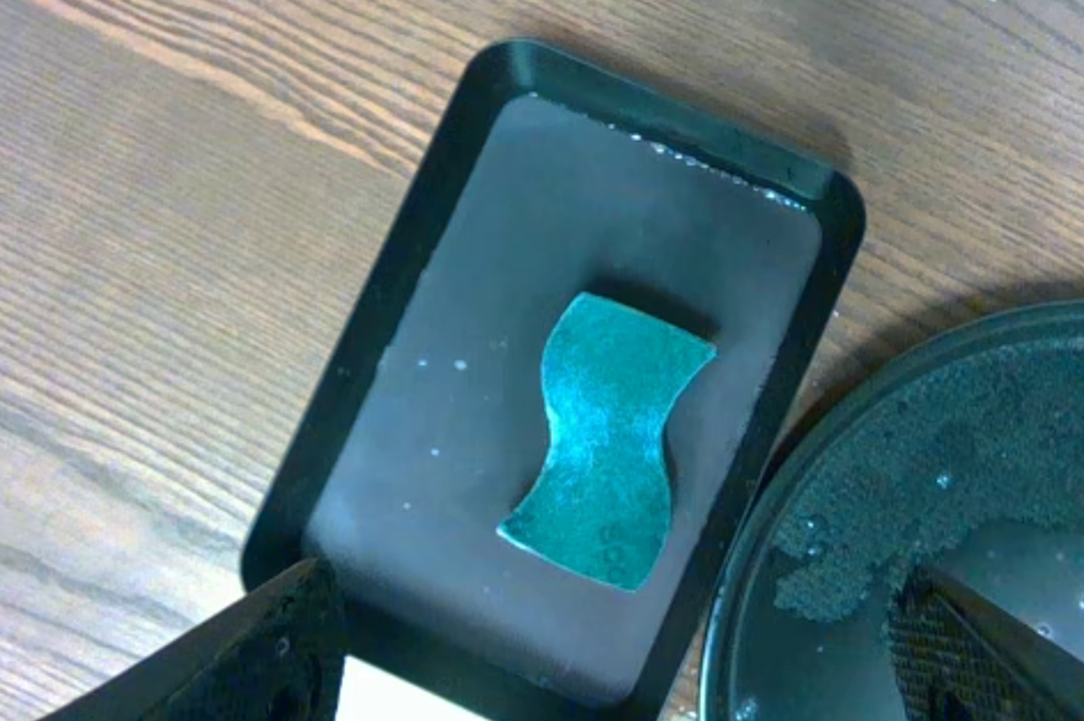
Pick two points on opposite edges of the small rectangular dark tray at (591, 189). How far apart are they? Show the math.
Actual size ≈ 27.8 cm
Opposite edges: (427, 687), (682, 105)
Size in pixels = sqrt((682 - 427)^2 + (687 - 105)^2) = 635 px
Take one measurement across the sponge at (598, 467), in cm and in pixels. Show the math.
Actual size ≈ 11.4 cm
Opposite edges: (572, 571), (639, 313)
Size in pixels = sqrt((639 - 572)^2 + (571 - 313)^2) = 267 px
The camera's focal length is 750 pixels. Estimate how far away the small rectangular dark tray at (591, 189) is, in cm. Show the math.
Distance = focal length * actual size / size in pixels = 750 * 27.8 / 635 = 32.8 cm
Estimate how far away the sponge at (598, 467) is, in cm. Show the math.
Distance = focal length * actual size / size in pixels = 750 * 11.4 / 267 = 32.0 cm
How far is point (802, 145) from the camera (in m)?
0.36
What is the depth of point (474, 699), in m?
0.31
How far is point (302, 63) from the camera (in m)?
0.37
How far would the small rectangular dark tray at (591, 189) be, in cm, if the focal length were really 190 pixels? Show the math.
Distance = focal length * actual size / size in pixels = 190 * 27.8 / 635 = 8.3 cm
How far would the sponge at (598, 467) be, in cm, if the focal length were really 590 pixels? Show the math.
Distance = focal length * actual size / size in pixels = 590 * 11.4 / 267 = 25.2 cm
